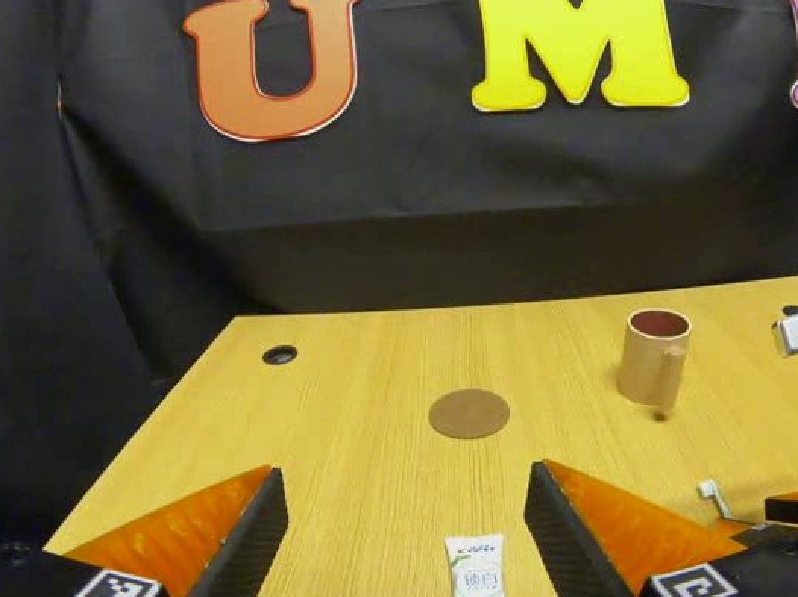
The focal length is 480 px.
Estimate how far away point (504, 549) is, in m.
0.306
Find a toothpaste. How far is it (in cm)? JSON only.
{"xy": [474, 552], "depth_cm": 30.3}
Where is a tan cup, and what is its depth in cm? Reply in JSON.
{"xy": [656, 325], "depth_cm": 50.3}
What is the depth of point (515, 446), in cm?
42.7
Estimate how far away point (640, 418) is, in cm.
44.8
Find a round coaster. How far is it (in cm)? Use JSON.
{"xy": [468, 412], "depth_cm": 48.9}
